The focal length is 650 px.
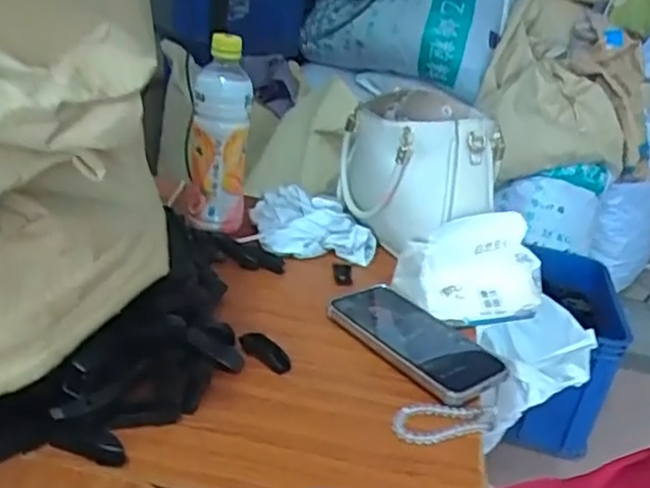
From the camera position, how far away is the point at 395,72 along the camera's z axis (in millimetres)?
1755

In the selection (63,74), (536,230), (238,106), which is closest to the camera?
(63,74)

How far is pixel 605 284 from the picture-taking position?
1470mm

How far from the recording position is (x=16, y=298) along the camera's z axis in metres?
0.391

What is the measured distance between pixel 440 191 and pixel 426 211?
29 millimetres

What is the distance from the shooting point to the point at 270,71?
1.677 metres

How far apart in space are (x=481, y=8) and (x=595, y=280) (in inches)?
28.03

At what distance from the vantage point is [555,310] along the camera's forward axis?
1.006m

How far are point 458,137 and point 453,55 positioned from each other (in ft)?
3.250

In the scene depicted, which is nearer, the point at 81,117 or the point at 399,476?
the point at 81,117

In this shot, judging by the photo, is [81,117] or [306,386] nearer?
[81,117]

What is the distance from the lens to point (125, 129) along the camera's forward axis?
12.60 inches

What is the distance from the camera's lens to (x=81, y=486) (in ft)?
1.364

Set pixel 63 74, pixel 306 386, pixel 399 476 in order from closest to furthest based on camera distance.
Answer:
pixel 63 74
pixel 399 476
pixel 306 386

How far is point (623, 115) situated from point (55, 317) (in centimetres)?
154.0

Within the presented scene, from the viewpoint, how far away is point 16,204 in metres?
0.382

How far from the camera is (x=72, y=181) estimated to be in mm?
421

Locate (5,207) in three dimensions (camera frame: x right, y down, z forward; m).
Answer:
(-0.179, -0.021, 0.376)

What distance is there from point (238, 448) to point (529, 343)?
653mm

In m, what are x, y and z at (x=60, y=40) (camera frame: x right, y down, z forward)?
(-0.120, -0.092, 0.302)

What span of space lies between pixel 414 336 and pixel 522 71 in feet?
3.868

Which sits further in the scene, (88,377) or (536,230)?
(536,230)

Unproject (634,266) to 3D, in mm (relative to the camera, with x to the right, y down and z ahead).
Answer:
(932, 68, 1930)
